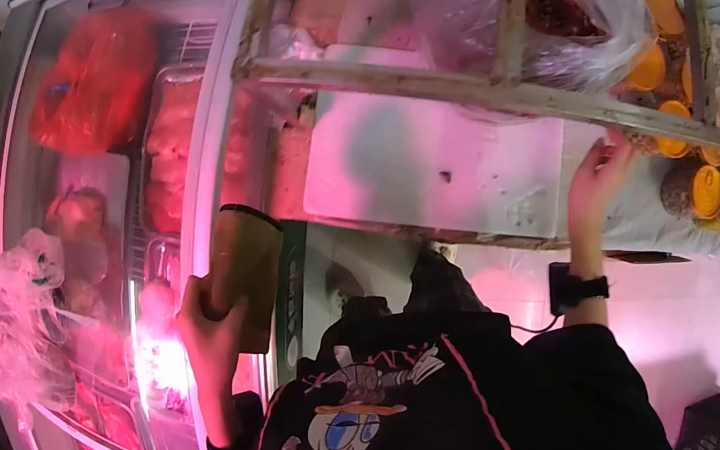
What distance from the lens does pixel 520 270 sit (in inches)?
45.24

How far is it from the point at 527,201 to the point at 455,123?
0.583ft

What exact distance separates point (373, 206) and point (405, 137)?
4.84 inches

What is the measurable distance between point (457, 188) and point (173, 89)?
2.263 feet

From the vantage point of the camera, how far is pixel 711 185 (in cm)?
45.1

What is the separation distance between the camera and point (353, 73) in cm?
35.8

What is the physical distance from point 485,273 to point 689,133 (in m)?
1.019

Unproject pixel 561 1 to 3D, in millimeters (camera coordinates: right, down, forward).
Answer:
(276, -324, 422)

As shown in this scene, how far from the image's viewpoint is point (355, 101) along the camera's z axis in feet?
1.978

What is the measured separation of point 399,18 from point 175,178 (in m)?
0.577

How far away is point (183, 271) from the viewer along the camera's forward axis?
558 millimetres

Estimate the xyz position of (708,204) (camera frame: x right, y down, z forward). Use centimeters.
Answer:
(59.3, -2.0, 45.3)

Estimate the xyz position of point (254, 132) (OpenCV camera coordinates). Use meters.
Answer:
(-0.214, -0.176, 0.720)

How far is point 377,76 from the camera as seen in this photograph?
1.152 feet

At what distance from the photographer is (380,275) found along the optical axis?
4.324 feet

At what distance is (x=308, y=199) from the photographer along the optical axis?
627 mm

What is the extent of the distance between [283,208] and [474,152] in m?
0.330

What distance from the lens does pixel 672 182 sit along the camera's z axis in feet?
1.735
